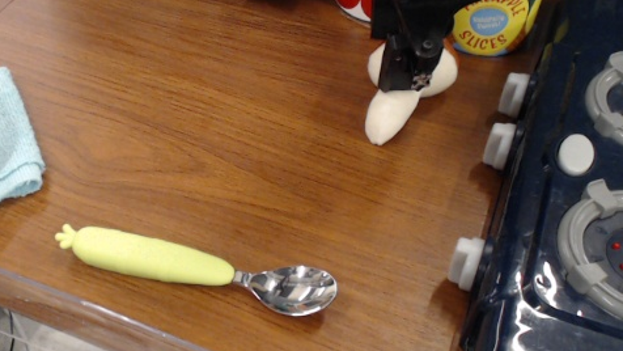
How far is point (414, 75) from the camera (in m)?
0.430
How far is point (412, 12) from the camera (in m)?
0.429
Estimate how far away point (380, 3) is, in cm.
48.3
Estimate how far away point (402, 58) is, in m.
0.440
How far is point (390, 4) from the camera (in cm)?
48.5
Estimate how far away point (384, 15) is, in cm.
49.2
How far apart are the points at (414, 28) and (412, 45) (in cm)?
1.0
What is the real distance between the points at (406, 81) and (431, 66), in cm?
4.2
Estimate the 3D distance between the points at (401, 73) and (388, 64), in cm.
1.9
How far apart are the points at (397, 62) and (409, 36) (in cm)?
2.2
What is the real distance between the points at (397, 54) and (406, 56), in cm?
0.6
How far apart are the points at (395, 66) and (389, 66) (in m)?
0.004
